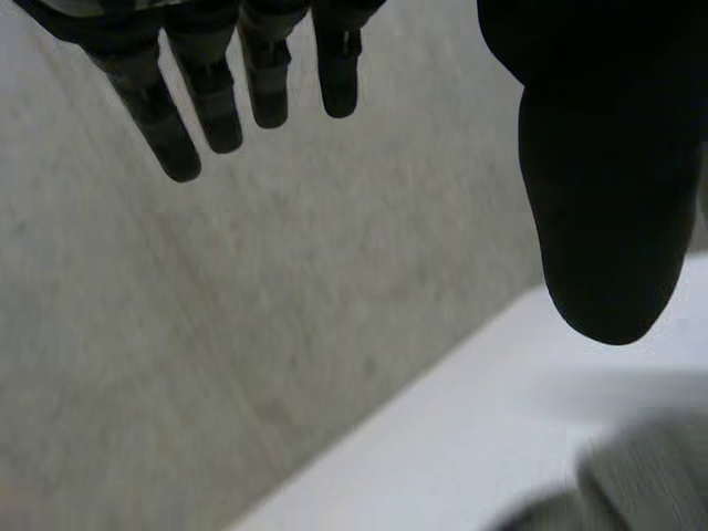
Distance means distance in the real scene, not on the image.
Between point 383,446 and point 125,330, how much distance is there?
38.9 centimetres

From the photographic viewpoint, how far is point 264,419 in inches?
25.73

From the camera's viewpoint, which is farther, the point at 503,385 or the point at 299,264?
the point at 299,264

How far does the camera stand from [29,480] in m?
0.515

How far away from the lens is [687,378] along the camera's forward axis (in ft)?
1.386

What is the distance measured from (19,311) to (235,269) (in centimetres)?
27.5

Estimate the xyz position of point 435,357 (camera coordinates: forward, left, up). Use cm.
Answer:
(81.5, -15.0, -16.6)

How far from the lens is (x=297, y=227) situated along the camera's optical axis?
2.400 ft

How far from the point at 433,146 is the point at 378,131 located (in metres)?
0.131

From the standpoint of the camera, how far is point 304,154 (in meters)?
0.763

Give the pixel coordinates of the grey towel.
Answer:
(636, 481)

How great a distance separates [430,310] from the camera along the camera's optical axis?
0.830 metres

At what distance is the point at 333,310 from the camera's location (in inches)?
29.00

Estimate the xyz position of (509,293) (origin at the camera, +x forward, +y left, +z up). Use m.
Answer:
(0.932, -0.331, -0.053)

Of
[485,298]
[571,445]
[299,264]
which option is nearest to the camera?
[571,445]

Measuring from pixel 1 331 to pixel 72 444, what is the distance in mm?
164

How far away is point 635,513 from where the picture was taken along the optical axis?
31.5cm
